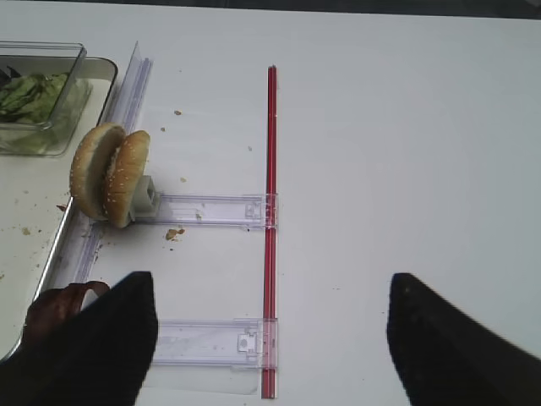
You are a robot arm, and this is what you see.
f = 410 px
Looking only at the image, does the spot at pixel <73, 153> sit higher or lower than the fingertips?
higher
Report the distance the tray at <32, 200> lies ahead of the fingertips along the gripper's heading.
27.9 centimetres
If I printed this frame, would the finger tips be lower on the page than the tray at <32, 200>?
yes
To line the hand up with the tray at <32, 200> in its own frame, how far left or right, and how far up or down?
left: 23.4 centimetres, then down: 8.6 centimetres
